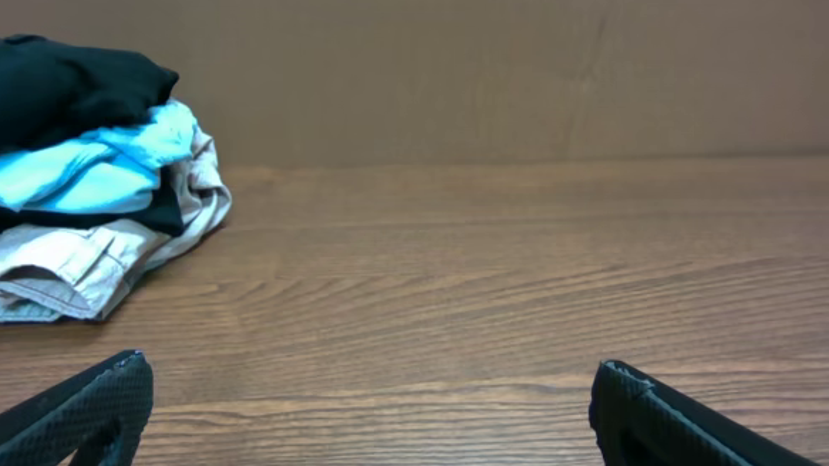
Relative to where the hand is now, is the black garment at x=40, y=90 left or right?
Pretty sure it's left.
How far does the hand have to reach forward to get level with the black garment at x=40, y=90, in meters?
The black garment at x=40, y=90: 0.243 meters.
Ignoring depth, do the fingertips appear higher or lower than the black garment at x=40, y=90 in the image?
The fingertips are lower in the image.
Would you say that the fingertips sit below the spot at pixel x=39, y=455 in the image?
No.
